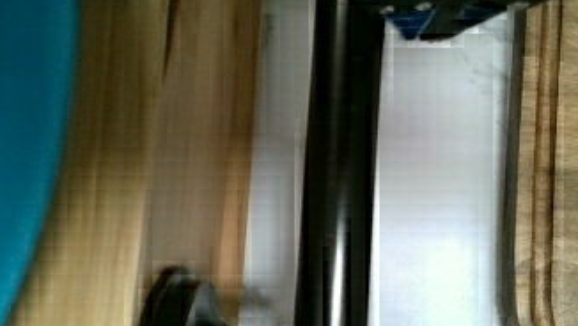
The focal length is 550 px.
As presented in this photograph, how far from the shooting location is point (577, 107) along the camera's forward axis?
0.748ft

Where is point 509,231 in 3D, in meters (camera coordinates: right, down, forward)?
(0.092, 0.028, 0.225)

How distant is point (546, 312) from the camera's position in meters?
0.22

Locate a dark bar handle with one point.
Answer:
(337,194)

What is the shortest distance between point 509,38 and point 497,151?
1.98 inches

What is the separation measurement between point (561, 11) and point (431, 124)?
7.5cm

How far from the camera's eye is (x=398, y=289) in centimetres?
22.3

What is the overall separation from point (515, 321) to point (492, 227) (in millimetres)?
39

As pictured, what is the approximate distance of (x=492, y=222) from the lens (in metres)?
0.23

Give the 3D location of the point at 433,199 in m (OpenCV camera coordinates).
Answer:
(0.061, 0.015, 0.227)

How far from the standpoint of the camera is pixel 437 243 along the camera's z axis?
22.5 cm

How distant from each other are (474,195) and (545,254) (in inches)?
1.45

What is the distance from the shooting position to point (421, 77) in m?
0.23

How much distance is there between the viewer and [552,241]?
8.75 inches

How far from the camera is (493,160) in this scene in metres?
0.23
